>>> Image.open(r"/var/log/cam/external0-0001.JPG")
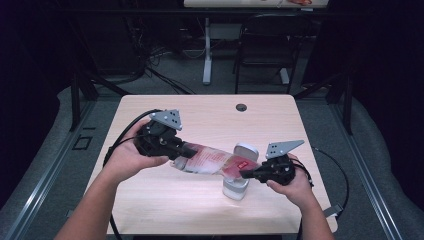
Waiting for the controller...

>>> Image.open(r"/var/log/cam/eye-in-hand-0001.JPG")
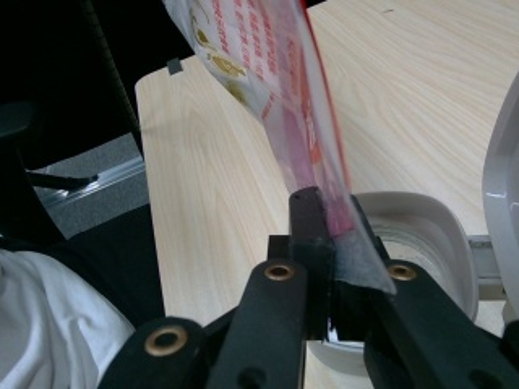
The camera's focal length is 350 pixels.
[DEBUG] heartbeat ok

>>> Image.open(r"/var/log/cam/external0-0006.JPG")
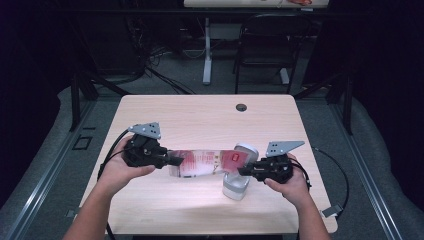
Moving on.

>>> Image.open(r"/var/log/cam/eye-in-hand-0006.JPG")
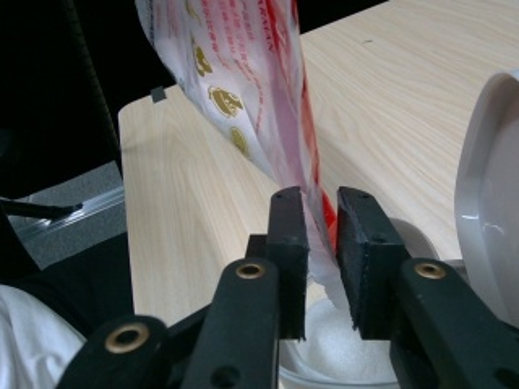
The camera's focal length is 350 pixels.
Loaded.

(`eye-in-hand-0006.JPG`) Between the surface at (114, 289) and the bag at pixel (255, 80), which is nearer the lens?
The bag at pixel (255, 80)

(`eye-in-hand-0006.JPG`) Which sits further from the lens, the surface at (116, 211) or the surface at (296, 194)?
The surface at (116, 211)

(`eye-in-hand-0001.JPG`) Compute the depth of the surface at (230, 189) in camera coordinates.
34.4 cm

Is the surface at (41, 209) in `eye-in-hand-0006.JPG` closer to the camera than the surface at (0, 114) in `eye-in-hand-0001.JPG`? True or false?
False

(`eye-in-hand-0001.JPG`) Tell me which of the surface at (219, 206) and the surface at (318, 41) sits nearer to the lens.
The surface at (219, 206)

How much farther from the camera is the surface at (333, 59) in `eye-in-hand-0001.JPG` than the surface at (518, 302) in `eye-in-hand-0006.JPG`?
34.9 cm

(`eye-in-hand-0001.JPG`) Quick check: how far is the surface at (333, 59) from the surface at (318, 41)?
5.8 cm

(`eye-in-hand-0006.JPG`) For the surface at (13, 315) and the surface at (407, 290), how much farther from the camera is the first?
27.6 cm

